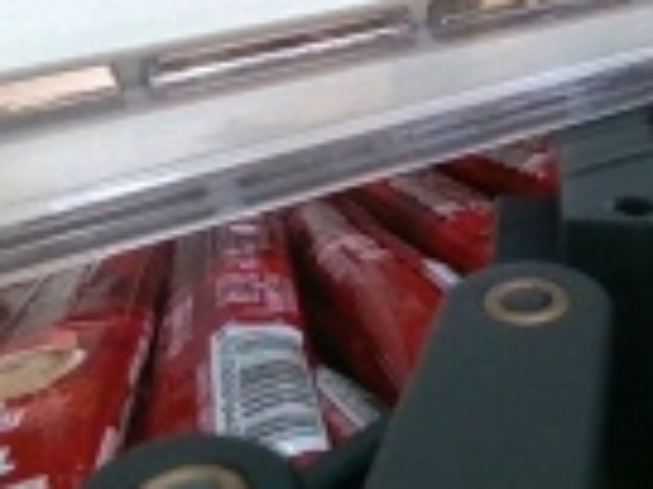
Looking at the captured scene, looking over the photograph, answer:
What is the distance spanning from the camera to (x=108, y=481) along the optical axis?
2.61 inches

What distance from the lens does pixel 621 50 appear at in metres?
0.12

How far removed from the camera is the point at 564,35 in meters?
0.14

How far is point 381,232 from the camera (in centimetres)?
17.8

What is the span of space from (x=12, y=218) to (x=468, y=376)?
0.05 meters

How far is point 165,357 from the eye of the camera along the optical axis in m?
0.15

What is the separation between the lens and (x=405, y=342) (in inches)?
5.29

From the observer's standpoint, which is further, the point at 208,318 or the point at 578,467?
the point at 208,318

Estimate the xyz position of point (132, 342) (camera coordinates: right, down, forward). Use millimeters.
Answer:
(-26, 13, 156)

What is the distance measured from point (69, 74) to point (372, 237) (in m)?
0.05

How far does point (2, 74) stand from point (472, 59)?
0.195 ft

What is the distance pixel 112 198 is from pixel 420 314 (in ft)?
0.17

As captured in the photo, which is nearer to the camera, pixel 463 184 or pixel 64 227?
pixel 64 227

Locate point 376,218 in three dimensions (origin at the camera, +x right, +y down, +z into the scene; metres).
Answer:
(0.009, -0.005, 0.187)

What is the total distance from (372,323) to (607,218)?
0.205 feet

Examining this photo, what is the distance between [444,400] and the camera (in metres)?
0.07

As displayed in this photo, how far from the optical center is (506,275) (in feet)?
0.26

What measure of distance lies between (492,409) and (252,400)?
0.07 m

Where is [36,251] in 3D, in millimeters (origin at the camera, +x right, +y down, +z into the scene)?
(-24, 0, 97)

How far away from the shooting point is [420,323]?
0.14 metres

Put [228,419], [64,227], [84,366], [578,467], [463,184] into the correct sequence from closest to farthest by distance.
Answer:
[578,467], [64,227], [228,419], [84,366], [463,184]

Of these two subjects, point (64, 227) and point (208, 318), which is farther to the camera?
point (208, 318)

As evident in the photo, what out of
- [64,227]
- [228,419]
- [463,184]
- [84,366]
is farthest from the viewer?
[463,184]
